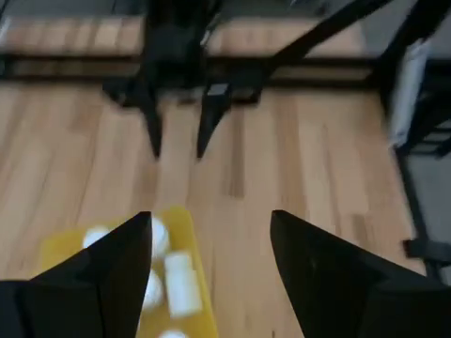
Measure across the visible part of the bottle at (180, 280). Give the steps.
Physical size ≈ 7.3 cm
Edges: (174, 252), (187, 314)
Apparent size = sqrt((187 - 174)^2 + (314 - 252)^2) = 63 px
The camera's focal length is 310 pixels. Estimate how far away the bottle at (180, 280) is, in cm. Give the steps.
Depth = focal length * physical size / apparent size = 310 * 7.3 / 63 = 35.9 cm
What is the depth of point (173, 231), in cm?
43.0
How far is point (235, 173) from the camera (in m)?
0.474
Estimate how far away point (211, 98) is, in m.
0.337
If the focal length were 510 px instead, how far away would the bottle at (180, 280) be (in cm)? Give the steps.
Depth = focal length * physical size / apparent size = 510 * 7.3 / 63 = 59.1 cm
